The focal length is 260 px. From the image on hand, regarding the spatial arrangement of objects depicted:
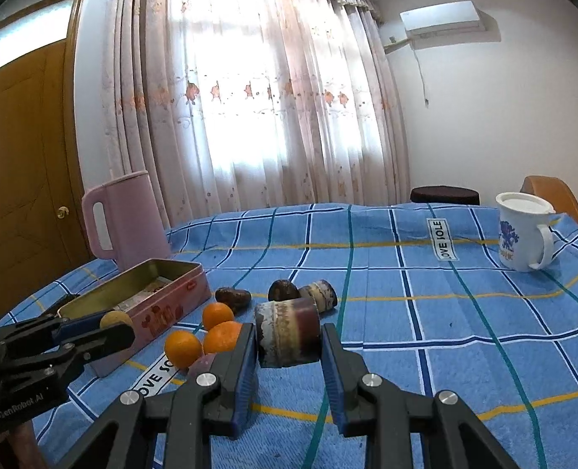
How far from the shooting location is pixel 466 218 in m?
0.369

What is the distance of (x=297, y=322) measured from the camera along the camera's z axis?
0.109 metres

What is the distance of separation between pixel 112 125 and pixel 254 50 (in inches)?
36.68

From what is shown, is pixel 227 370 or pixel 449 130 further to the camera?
pixel 449 130

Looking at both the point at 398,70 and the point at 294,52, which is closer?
the point at 294,52

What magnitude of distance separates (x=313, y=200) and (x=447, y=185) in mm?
1490

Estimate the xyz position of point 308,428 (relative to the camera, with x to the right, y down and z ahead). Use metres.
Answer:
(0.014, 0.124, 0.132)

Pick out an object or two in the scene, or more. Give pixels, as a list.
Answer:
- white mug (523,233)

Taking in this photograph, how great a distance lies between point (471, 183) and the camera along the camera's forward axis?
1923 millimetres

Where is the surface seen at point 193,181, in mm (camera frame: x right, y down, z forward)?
(-458, -268, 1177)

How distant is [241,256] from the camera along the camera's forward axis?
469 millimetres

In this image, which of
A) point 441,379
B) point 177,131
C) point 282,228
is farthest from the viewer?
point 177,131

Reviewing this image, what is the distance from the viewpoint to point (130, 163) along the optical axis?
0.950 m

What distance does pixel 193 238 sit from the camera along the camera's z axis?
0.580 meters

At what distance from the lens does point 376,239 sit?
415 millimetres

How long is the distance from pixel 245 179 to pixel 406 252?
1.154 m

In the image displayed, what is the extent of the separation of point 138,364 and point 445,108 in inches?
106.24

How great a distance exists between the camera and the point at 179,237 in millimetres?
607
